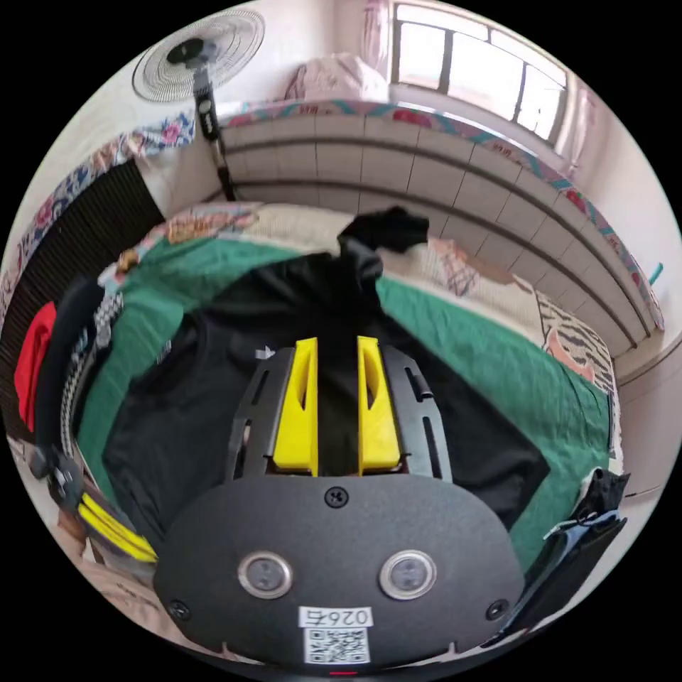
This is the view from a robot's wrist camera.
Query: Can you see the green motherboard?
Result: Nope.
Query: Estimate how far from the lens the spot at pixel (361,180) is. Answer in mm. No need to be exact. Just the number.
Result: 907
